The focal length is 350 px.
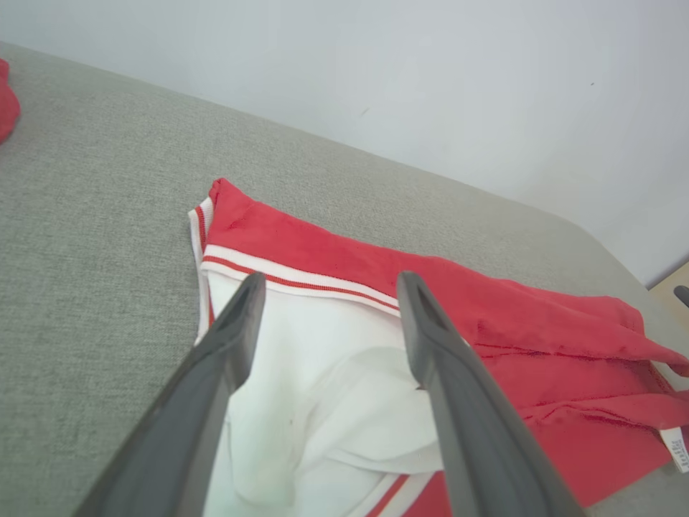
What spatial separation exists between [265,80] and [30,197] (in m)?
0.421

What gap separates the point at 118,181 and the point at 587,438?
349 mm

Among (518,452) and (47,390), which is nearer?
(518,452)

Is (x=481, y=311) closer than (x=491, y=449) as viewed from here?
No

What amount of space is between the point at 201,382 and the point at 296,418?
0.091 meters

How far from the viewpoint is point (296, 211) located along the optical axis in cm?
26.1

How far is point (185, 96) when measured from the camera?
343 mm

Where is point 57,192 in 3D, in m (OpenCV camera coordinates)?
(-0.157, -0.037, 0.181)

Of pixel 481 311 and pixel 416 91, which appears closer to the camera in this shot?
pixel 481 311

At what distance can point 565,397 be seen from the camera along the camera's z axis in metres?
0.248

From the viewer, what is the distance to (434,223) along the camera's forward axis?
355 millimetres

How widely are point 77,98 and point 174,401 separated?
297mm

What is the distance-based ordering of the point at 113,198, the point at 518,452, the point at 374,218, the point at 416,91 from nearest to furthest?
the point at 518,452 < the point at 113,198 < the point at 374,218 < the point at 416,91

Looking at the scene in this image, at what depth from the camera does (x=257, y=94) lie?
527 millimetres

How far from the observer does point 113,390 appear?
0.132m

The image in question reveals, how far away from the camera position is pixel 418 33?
530mm

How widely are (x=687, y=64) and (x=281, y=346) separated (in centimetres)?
95.9

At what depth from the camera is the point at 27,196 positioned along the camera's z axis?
0.172 meters

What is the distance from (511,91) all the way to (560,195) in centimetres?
32.7

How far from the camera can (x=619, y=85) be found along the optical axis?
0.673m

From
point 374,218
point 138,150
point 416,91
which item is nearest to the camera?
point 138,150

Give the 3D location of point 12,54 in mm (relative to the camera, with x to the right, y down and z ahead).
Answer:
(-280, -174, 273)

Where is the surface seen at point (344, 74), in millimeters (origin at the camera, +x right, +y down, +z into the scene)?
(1, -282, 542)
